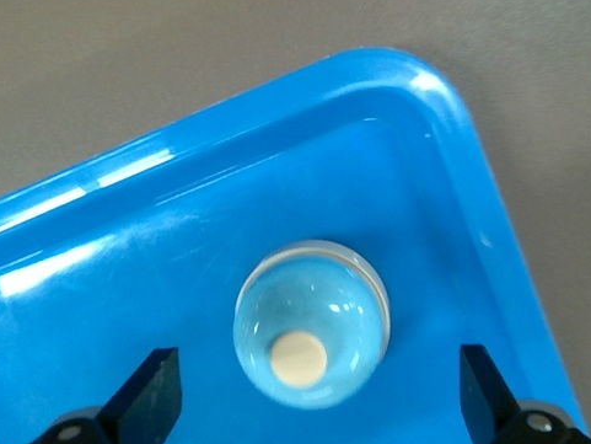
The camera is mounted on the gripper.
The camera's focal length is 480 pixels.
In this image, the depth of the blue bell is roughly 16.6cm.
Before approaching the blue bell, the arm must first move 0.3cm left and 0.4cm up.
